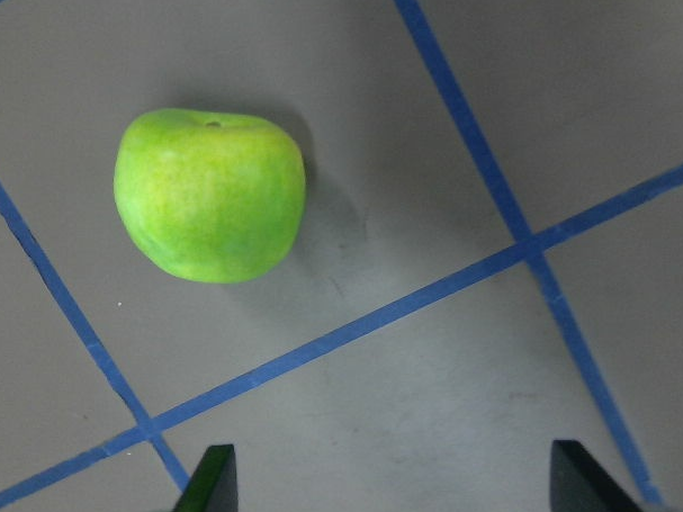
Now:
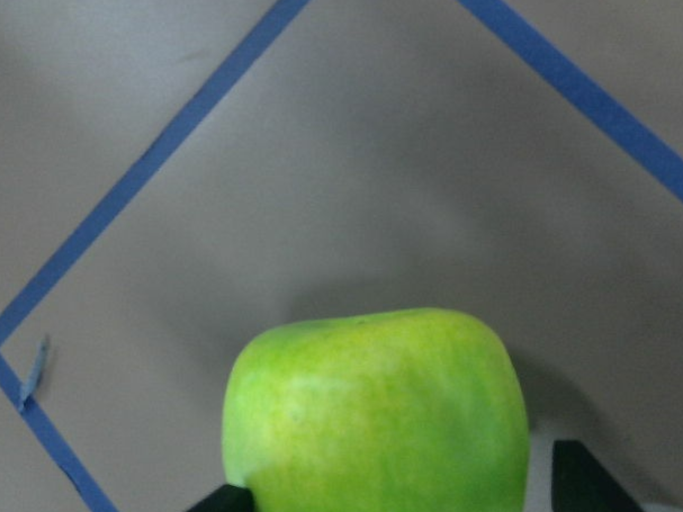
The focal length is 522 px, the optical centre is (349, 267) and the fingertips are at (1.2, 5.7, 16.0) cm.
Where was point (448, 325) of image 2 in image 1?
[266, 141]
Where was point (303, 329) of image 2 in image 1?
[177, 121]
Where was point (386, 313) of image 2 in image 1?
[235, 116]
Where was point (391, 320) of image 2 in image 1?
[234, 129]
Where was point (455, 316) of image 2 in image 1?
[273, 135]
